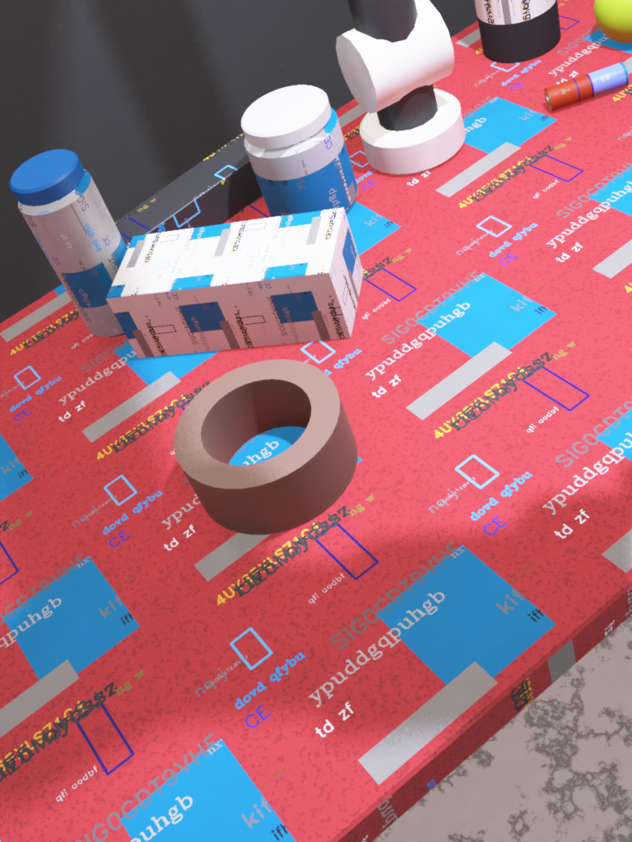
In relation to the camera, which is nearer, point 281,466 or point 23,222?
point 281,466

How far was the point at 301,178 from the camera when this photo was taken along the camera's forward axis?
83.9 cm

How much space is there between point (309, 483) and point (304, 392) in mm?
67

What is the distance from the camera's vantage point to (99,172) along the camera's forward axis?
47.76 inches

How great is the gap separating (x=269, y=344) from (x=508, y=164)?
269mm

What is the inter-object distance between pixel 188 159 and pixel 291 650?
83.5 cm

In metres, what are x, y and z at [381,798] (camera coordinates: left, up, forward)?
(-0.033, -0.193, 0.519)

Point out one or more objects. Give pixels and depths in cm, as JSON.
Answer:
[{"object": "battery", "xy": [586, 86], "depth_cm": 88.6}, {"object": "box", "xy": [239, 284], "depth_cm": 74.6}]

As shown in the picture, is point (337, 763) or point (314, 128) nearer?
point (337, 763)

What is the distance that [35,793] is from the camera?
0.575 meters

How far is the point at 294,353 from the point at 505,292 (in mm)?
165

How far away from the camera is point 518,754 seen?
1.362 meters

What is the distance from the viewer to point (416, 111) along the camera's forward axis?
0.870 metres

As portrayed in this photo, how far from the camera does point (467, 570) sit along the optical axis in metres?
0.598

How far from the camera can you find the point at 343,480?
26.06 inches

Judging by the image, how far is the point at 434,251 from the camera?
813 millimetres

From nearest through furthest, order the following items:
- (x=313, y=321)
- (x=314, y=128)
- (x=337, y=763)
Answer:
(x=337, y=763) < (x=313, y=321) < (x=314, y=128)

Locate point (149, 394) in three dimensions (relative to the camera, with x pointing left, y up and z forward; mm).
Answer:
(129, 21, 789)
